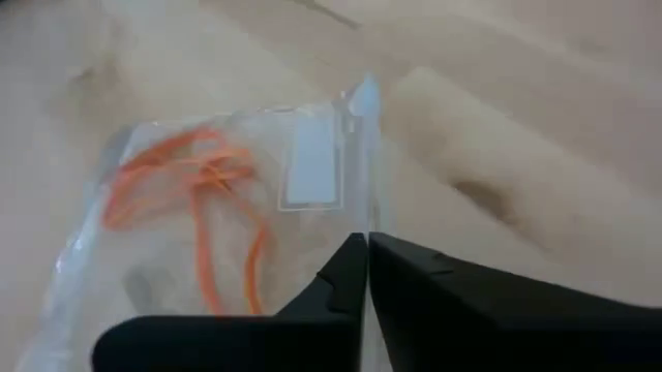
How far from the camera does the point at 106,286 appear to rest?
0.499 feet

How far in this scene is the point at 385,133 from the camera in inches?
6.14

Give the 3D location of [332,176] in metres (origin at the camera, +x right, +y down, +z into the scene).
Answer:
(0.000, -0.006, 0.150)

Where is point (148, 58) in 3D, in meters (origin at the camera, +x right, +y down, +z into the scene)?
(-0.126, -0.089, 0.227)

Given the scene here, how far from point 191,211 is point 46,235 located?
3.32 inches

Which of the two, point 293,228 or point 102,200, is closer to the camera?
point 293,228

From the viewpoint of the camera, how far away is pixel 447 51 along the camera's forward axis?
0.172 meters

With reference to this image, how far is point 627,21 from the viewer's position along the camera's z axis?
0.512 feet

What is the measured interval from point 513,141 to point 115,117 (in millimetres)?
221

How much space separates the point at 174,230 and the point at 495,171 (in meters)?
0.145

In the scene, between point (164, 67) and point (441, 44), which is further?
point (164, 67)

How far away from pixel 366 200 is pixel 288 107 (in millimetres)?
70

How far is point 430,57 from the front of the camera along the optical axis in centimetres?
17.2

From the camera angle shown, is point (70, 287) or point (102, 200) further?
point (102, 200)

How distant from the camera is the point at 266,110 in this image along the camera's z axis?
179 mm

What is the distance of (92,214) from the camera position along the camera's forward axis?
6.80 inches

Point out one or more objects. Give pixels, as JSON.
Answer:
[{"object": "clear zip bag", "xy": [239, 196]}]

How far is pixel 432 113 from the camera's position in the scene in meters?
0.156
